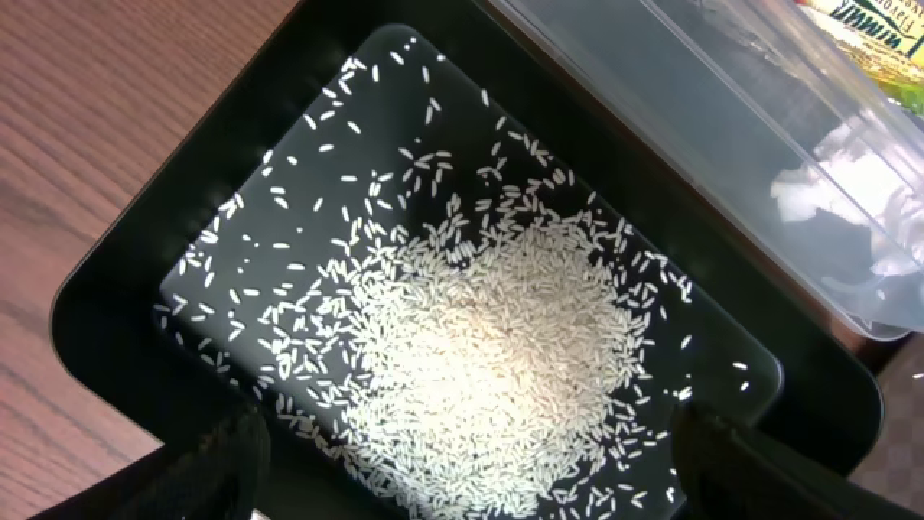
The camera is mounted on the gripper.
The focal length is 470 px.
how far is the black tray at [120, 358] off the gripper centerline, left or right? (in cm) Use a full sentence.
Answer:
Measured sideways from the fingers, the position of the black tray at [120, 358] is 14.0 centimetres to the left.
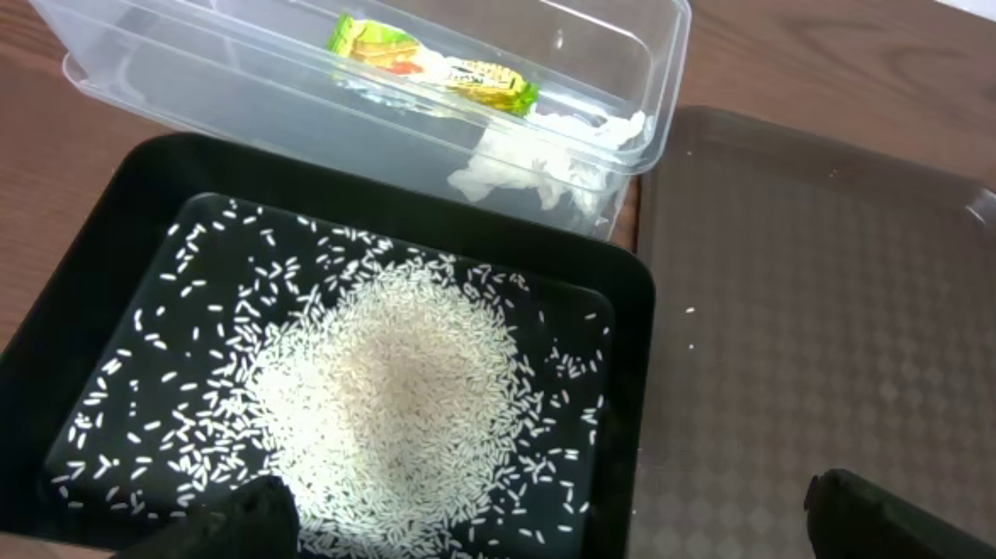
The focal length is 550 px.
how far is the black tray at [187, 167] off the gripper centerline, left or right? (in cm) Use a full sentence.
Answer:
Measured sideways from the fingers, the position of the black tray at [187, 167] is 18.8 centimetres to the left.
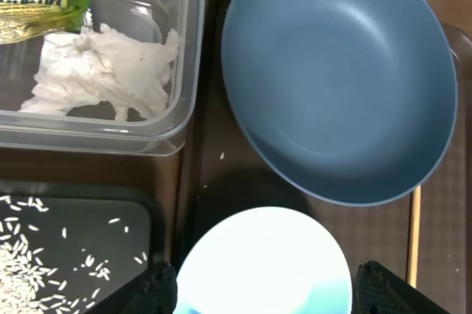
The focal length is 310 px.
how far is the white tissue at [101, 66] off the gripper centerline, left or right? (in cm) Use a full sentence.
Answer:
Measured sideways from the fingers, the position of the white tissue at [101, 66] is 9.7 centimetres to the left.
